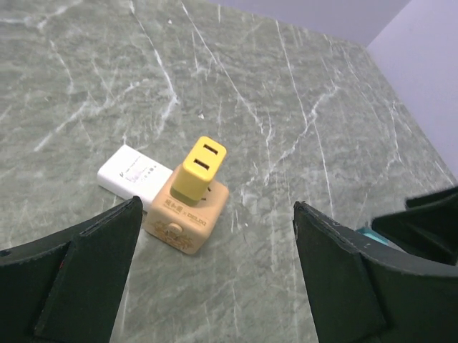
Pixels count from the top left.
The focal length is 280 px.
Going by the picture, should the white adapter be shifted left or right to make it more off-centre?
left
Which side of the gripper, from the camera's view, would a correct description put the white adapter on, right or left?
left
